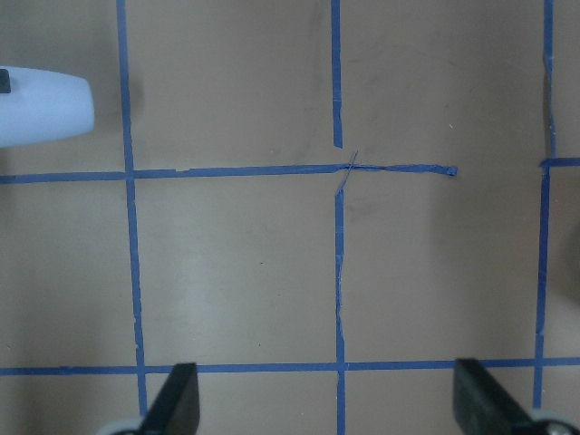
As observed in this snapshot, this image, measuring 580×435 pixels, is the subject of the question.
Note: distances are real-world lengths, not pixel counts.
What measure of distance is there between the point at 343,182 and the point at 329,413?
28.2 cm

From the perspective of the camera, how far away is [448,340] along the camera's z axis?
0.502 meters

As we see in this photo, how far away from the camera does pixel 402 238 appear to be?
19.27 inches

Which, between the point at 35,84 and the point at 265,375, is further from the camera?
the point at 265,375

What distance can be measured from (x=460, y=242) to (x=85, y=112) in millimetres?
431

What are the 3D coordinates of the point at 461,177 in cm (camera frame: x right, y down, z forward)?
(19.4, -4.8, 48.1)

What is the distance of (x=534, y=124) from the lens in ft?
1.551

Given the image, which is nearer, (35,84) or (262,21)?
(35,84)

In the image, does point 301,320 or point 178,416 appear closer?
point 178,416

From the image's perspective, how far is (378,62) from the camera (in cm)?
46.8

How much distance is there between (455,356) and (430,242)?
5.63 inches

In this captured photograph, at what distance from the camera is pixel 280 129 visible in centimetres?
47.8

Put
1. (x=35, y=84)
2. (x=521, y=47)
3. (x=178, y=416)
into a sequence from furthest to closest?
(x=521, y=47) → (x=35, y=84) → (x=178, y=416)

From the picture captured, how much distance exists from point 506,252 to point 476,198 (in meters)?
0.073

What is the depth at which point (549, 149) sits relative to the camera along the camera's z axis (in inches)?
18.72

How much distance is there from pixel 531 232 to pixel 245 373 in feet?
1.235

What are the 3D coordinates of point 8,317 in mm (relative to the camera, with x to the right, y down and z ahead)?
(-343, 120, 509)

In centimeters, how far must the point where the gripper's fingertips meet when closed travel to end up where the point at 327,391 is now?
38.3

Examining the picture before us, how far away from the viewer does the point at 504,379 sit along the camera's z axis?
0.506 m

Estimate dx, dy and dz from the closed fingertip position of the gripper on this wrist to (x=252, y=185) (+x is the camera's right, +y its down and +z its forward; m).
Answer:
(-0.057, -0.096, 0.325)

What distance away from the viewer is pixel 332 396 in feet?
1.679

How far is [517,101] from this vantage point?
470 mm

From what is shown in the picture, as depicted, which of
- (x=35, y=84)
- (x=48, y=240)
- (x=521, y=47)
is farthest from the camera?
(x=48, y=240)

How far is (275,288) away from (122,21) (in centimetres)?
34.9

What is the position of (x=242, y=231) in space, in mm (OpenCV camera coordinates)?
(-57, 15, 492)

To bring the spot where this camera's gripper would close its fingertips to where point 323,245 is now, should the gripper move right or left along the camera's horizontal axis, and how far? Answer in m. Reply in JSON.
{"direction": "right", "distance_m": 0.026}

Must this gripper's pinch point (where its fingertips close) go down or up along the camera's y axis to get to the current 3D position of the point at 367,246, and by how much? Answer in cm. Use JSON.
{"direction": "up", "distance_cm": 2.5}
